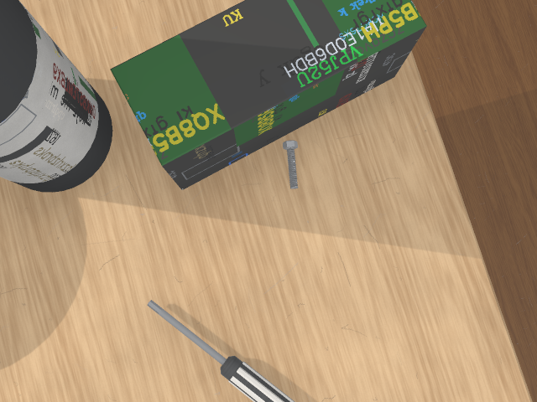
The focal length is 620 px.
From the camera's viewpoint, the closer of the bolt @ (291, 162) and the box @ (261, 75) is the box.
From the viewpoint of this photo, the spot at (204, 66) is 14 in away.
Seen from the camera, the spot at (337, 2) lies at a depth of 15 in.
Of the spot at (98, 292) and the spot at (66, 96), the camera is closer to the spot at (66, 96).
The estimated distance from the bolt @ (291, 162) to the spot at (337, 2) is 5 in.
